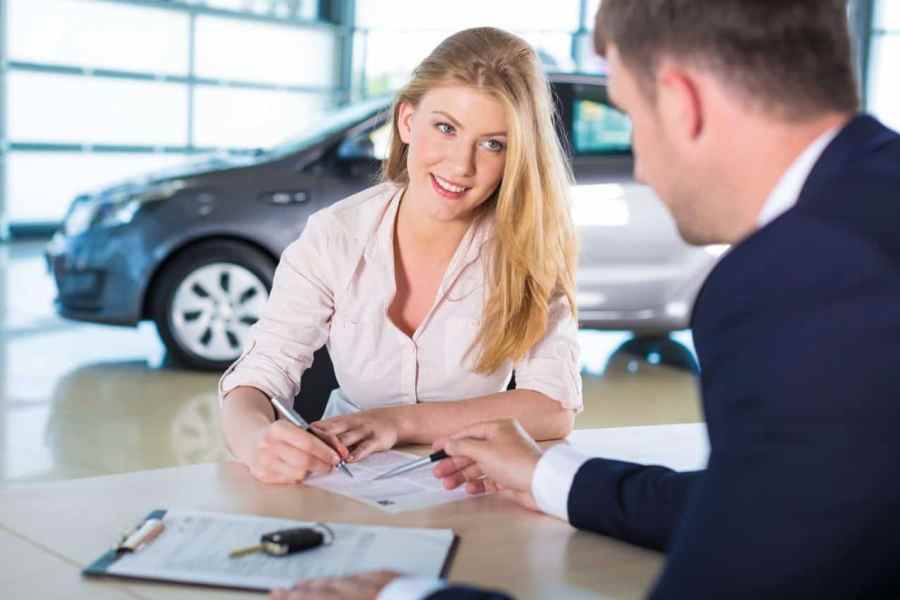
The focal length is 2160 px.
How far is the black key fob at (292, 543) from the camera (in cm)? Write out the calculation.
Endpoints: (260, 547), (325, 533)
Physical size ≈ 7.1 cm
Size in the image = √((325 − 260)² + (547 − 533)²) = 66 px
Distance from the camera = focal length × physical size ÷ size in the image = 2160 × 7.1 ÷ 66 = 232.4 cm
